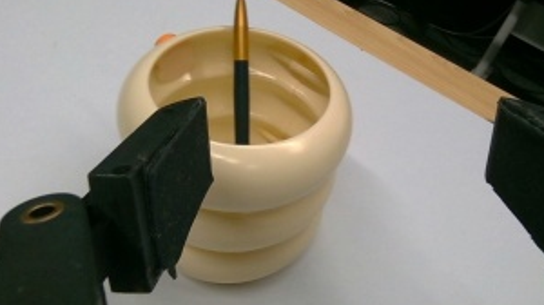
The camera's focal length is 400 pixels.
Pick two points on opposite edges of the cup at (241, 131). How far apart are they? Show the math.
Physical size ≈ 12.5 cm
Endpoints: (199, 31), (295, 259)
Size in the image = sqrt((295 - 199)^2 + (259 - 31)^2) = 247 px
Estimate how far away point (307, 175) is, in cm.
15.8
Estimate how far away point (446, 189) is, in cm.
28.3
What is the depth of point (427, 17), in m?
1.839
